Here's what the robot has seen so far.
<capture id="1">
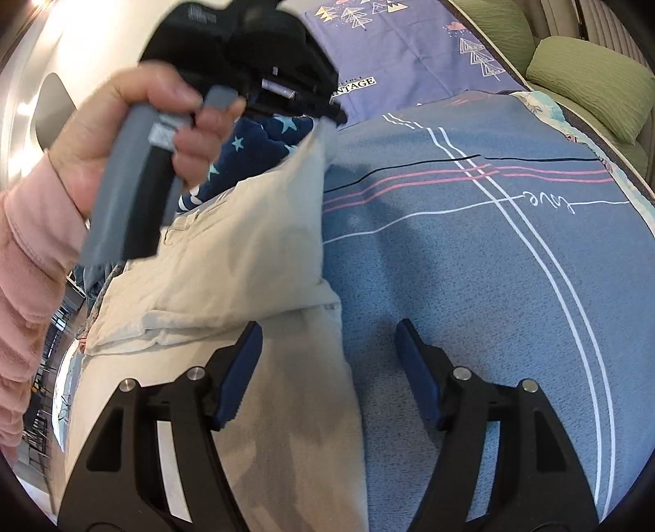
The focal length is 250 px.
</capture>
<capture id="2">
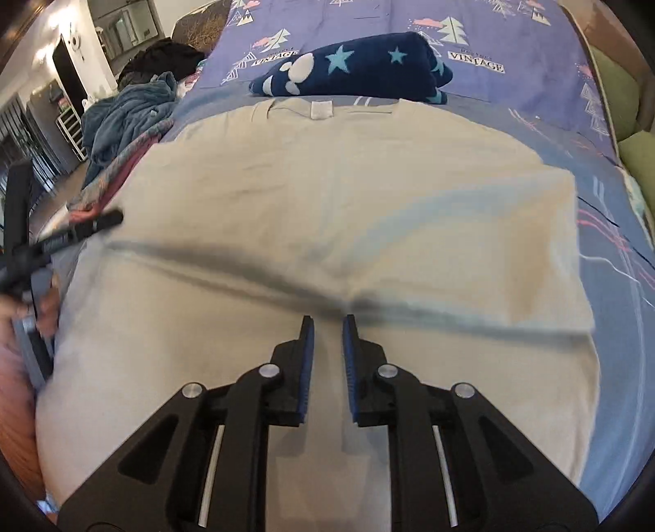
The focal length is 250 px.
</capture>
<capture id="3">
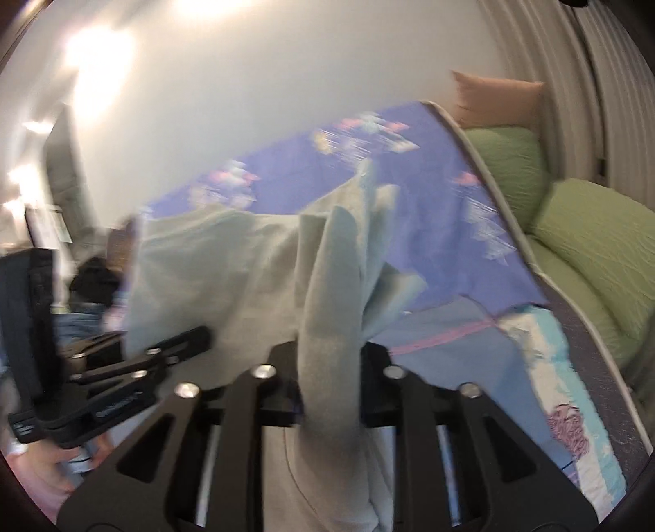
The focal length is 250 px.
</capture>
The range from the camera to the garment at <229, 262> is 182 millimetres.
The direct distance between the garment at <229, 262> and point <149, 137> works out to 1435 millimetres.
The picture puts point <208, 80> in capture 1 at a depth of 95 millimetres.
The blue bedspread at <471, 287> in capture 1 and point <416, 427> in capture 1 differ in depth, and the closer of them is point <416, 427> in capture 1.
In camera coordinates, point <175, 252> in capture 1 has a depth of 288 millimetres.
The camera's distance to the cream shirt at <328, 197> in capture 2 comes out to 163 millimetres.
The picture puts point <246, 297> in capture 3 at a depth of 173 millimetres.
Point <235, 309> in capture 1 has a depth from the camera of 155 millimetres.
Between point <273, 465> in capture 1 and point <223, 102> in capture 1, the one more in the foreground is point <273, 465> in capture 1.
